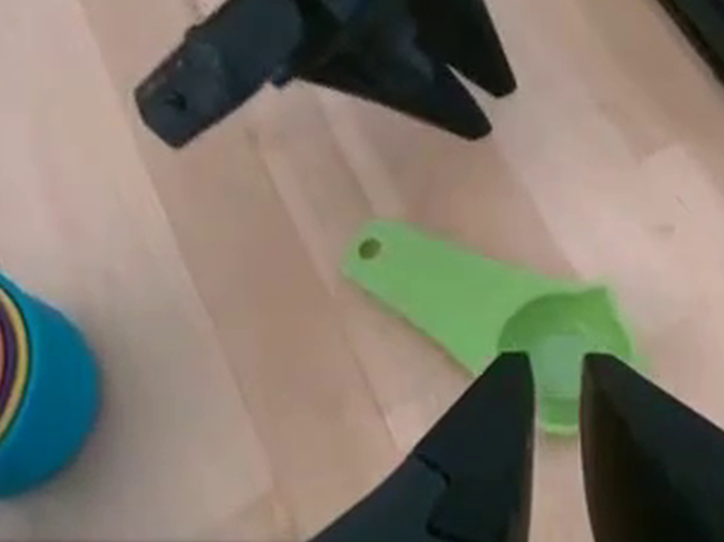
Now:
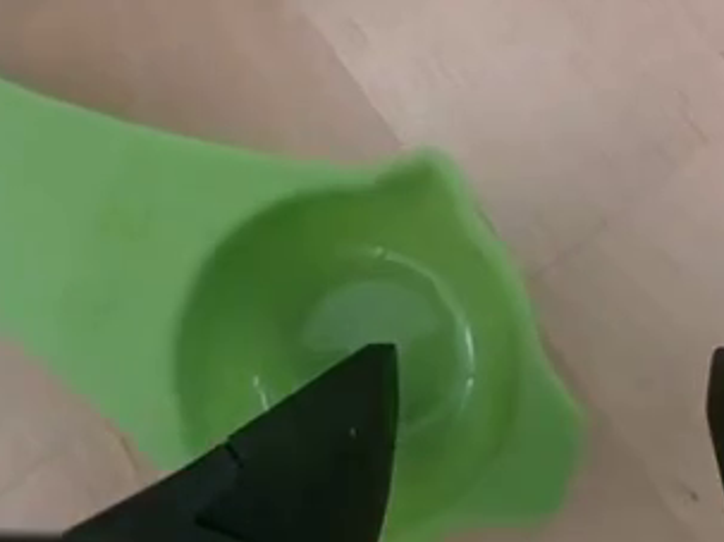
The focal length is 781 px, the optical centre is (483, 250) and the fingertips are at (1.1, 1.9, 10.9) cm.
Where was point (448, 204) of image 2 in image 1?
[609, 303]
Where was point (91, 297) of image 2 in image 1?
[464, 322]
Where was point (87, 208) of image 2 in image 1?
[465, 289]
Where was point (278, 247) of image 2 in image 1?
[536, 314]
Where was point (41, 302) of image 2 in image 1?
[443, 321]
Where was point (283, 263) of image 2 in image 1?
[537, 321]
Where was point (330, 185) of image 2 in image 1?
[564, 290]
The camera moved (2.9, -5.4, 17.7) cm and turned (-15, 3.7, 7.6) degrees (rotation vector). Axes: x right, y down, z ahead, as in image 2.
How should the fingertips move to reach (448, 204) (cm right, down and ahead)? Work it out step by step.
Same point in image 1: (609, 303)
Lens distortion: small
Without the rotation = (609, 303) rotated by (15, -3.7, -7.6) degrees = (552, 83)
Shift in y = 83 − 204 = -121 px
Pixels from centre = 83 − 250 = -167 px
Depth = (focal length × move down − pixels from centre × move ahead) / shift = (781 × (-5.4) − (-167) × 17.7) / (-121) = (-4217.4 − (-2955.9)) / (-121) = -1261.5 / (-121) = 10.4 cm
Right of the camera = (x − centre x) × depth / focal length = (448 − 483) × 10.4 / 781 = -0.5 cm
Down from the camera = (y − centre y) × depth / focal length = (204 − 250) × 10.4 / 781 = -0.6 cm
From the fingertips = (right, down, depth) − fingertips = (-0.5, -0.6, 10.4) − (1.1, 1.9, 10.9) = (-1.6, -2.5, -0.5) cm
Between the fingers? no
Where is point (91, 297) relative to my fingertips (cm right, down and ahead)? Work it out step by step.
Same point in image 1: (464, 322)
Lens distortion: small
Without the rotation = (464, 322) rotated by (15, -3.7, -7.6) degrees = (409, 122)
Shift in x = 409 − 91 = 318 px
Pixels from centre = 409 − 483 = -74 px
Depth = (focal length × move right − pixels from centre × move ahead) / shift = (781 × 2.9 − (-74) × 17.7) / 318 = (2264.9 − (-1309.8)) / 318 = 3574.7 / 318 = 11.2 cm
Right of the camera = (x − centre x) × depth / focal length = (91 − 483) × 11.2 / 781 = -5.6 cm
Down from the camera = (y − centre y) × depth / focal length = (297 − 250) × 11.2 / 781 = 0.7 cm
From the fingertips = (right, down, depth) − fingertips = (-5.6, 0.7, 11.2) − (1.1, 1.9, 10.9) = (-6.7, -1.2, 0.3) cm
Between the fingers? no
